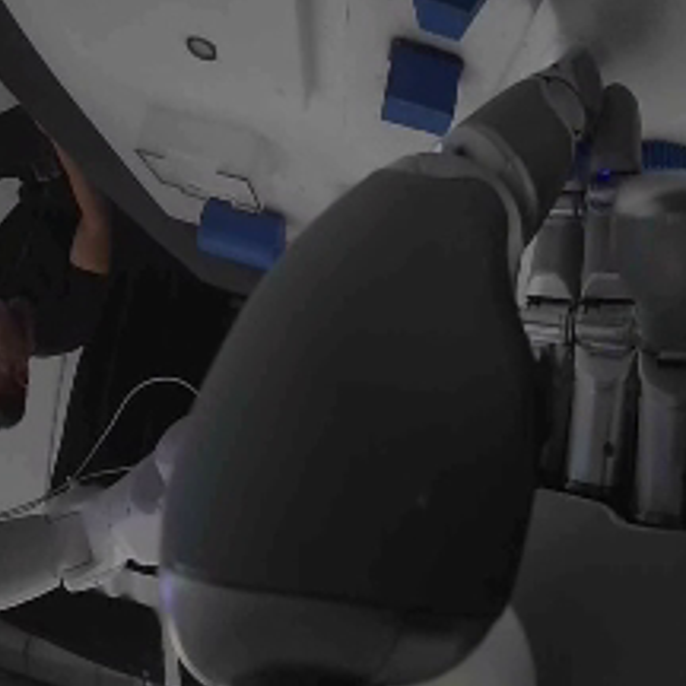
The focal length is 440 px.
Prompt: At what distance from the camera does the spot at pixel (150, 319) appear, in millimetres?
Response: 1677 mm

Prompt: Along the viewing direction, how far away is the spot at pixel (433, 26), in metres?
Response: 0.084 m

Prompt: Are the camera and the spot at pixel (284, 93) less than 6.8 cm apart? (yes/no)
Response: no

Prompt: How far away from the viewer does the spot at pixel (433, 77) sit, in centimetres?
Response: 11.3 cm

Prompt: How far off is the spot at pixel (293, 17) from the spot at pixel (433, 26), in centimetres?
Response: 5.6 cm

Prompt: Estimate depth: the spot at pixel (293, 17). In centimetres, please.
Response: 11.9 cm

